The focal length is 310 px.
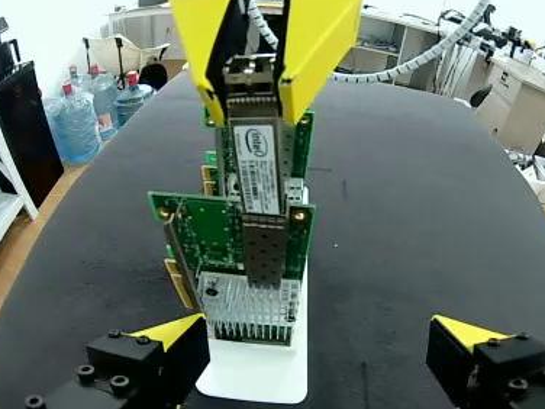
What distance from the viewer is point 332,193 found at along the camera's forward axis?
348 mm

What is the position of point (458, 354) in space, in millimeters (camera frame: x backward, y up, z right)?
(-68, -44, 52)

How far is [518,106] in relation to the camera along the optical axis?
4.432 feet

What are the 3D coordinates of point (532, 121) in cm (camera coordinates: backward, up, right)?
(-138.1, 56.1, 165.0)

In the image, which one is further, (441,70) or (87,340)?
(441,70)

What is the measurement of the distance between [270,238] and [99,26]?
282.2 centimetres

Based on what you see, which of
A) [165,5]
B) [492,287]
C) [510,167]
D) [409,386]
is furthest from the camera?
[165,5]

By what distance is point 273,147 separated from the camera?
8.3 cm

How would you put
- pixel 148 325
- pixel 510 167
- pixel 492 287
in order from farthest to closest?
pixel 510 167 > pixel 492 287 > pixel 148 325

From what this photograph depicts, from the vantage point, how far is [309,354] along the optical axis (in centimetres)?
21.0

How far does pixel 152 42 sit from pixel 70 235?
3255 mm

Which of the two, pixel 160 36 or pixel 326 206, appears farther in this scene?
pixel 160 36

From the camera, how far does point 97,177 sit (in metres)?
0.35

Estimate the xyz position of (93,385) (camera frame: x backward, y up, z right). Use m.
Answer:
(-0.057, -0.044, -0.047)

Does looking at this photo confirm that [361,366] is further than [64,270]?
No

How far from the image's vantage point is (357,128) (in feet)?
1.53

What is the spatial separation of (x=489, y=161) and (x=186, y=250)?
517 millimetres

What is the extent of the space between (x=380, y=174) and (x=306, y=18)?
0.34 meters

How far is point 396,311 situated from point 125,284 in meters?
0.24

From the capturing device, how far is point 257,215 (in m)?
0.10

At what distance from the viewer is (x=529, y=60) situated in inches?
69.50

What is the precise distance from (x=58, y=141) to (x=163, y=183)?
1.67 meters

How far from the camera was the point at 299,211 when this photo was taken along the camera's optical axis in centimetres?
11.7
